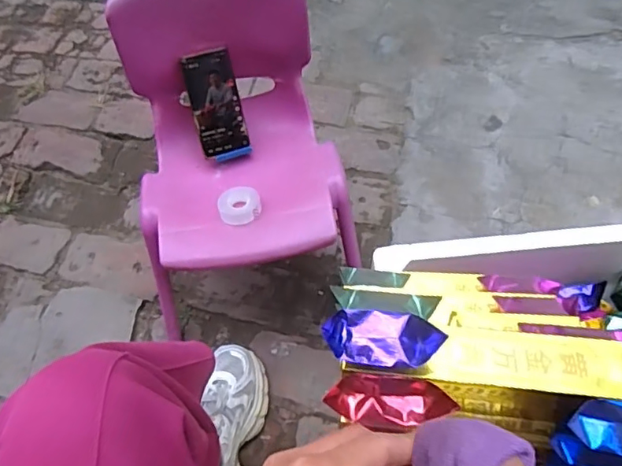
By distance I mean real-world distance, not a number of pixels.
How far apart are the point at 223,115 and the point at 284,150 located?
0.11 metres

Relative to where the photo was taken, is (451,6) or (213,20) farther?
(451,6)

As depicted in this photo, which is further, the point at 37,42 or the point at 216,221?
the point at 37,42

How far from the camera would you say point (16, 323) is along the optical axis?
0.94m

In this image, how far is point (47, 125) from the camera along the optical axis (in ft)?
3.78

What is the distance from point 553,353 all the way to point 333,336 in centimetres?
16.2

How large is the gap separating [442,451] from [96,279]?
863 millimetres

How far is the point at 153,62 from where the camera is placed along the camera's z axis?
72.3cm

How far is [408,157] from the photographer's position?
3.366 ft

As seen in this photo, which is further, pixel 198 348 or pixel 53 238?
pixel 53 238

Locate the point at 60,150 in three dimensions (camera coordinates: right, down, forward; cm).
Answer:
(-56.1, -18.3, 111.5)

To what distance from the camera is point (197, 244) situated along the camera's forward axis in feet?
2.38

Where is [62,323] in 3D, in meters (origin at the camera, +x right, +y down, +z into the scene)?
(-0.452, 0.164, 0.930)

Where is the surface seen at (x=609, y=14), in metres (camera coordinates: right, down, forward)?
(0.650, -0.480, 1.186)

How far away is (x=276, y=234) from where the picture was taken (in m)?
0.73

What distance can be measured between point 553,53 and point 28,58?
48.08 inches

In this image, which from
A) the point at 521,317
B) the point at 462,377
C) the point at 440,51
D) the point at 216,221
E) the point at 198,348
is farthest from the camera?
the point at 440,51

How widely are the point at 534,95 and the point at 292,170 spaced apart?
575 millimetres

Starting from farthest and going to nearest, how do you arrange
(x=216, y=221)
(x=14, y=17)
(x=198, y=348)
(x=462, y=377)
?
(x=14, y=17) > (x=216, y=221) > (x=198, y=348) > (x=462, y=377)

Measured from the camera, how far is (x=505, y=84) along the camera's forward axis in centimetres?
108.9

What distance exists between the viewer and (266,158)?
2.626ft

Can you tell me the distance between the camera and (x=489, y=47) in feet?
3.77

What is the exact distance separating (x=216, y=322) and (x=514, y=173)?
59.9cm
